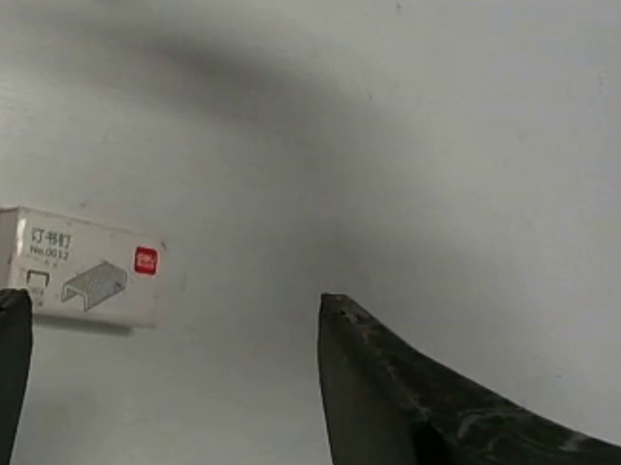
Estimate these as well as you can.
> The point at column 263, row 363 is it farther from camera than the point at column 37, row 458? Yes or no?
yes
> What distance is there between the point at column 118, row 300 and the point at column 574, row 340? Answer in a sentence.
Measured point to point, the point at column 118, row 300 and the point at column 574, row 340 are 0.361 meters apart.
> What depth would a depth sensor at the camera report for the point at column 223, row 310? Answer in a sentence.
From the viewpoint of this photo, the point at column 223, row 310 is 0.280 meters away.
